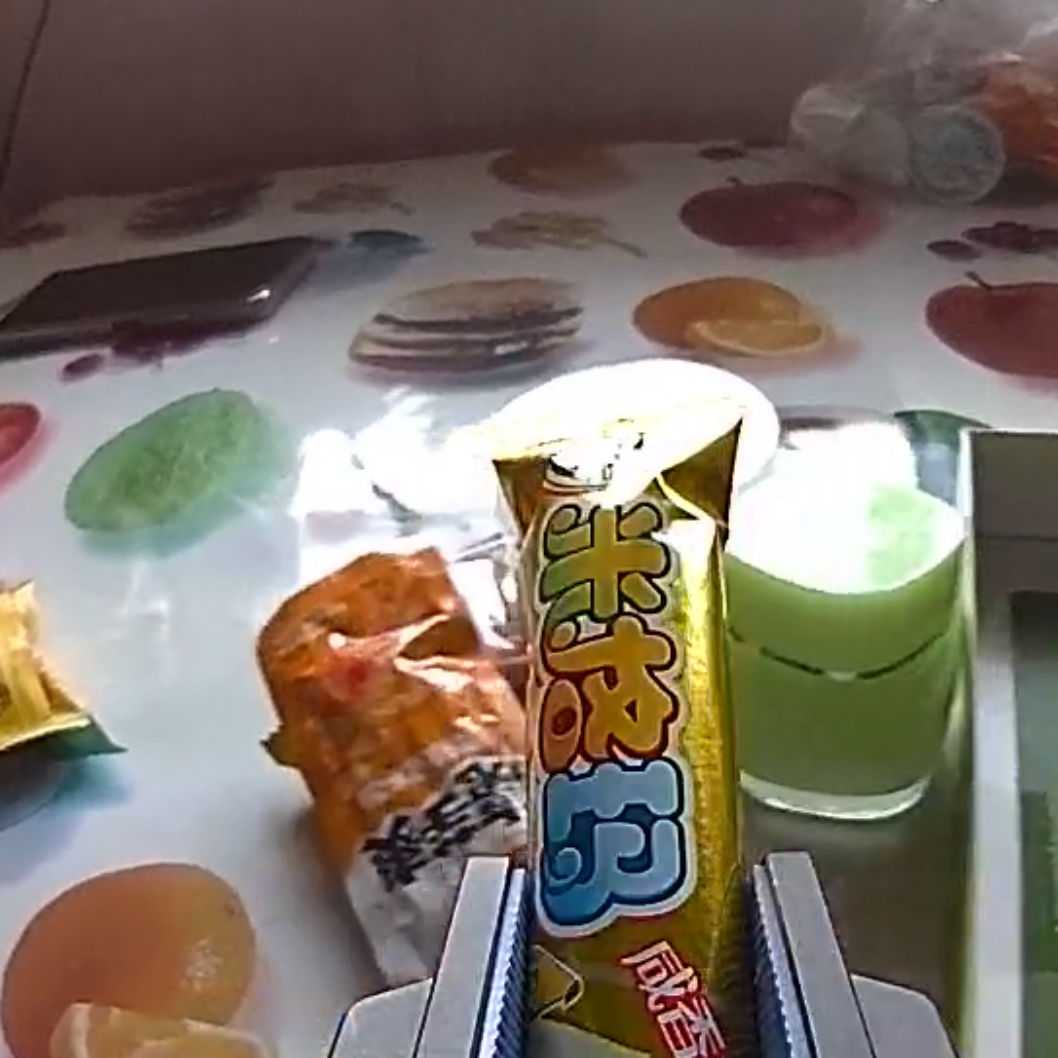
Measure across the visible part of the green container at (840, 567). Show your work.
Real size ≈ 7.4 cm
Opposite edges: (846, 474), (846, 819)
Apparent size = 819 − 474 = 345 px
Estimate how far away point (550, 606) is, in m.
0.14
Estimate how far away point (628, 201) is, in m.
0.56
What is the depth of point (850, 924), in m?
0.24
